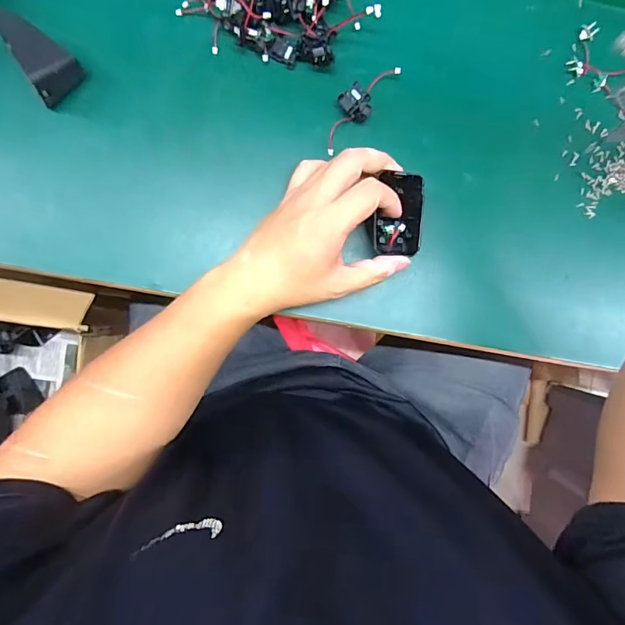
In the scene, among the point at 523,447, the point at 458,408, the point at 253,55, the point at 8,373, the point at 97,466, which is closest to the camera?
the point at 97,466

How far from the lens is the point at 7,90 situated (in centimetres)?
38.4

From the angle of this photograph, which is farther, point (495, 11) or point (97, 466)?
point (495, 11)

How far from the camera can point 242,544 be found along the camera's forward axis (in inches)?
10.09

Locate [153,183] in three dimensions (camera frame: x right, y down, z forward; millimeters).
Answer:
(-140, -115, 409)

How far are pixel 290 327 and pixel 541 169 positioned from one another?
0.72m

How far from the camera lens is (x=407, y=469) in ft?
1.14

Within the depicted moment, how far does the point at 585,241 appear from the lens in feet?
1.37

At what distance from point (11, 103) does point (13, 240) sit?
113mm

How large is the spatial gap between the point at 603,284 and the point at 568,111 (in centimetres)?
16.6

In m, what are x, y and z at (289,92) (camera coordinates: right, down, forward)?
(-0.020, -0.195, 0.397)

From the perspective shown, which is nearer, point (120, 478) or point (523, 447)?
point (120, 478)

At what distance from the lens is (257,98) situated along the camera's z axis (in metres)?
0.40

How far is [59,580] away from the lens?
0.819 feet

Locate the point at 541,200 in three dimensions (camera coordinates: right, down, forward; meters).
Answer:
(0.220, -0.108, 0.422)

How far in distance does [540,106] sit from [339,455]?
0.36 meters

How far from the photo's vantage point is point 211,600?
0.22m

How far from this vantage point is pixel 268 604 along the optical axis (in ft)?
0.73

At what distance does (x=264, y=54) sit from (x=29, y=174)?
0.23 meters

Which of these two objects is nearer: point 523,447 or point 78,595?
point 78,595

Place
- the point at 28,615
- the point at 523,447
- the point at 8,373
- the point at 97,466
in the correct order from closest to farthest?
the point at 28,615 → the point at 97,466 → the point at 8,373 → the point at 523,447

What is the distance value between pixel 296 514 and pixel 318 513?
1.4cm

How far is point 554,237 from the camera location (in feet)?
1.39
